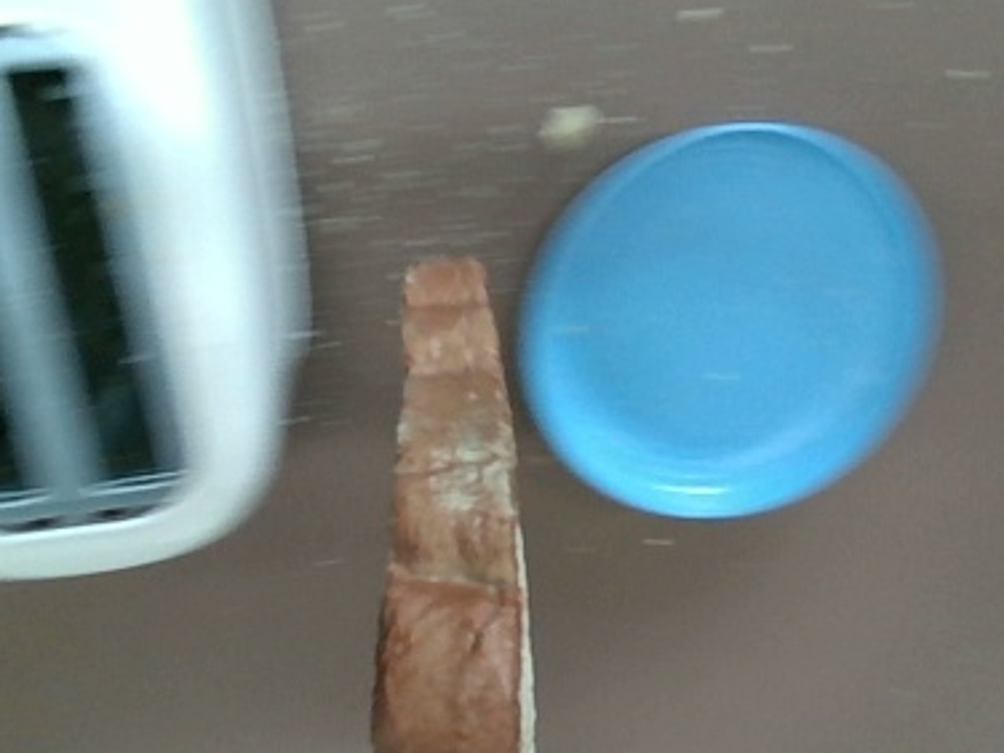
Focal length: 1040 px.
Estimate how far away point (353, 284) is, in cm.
47.9
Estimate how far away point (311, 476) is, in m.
0.51
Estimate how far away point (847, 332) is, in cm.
52.0
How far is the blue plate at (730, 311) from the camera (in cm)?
52.0
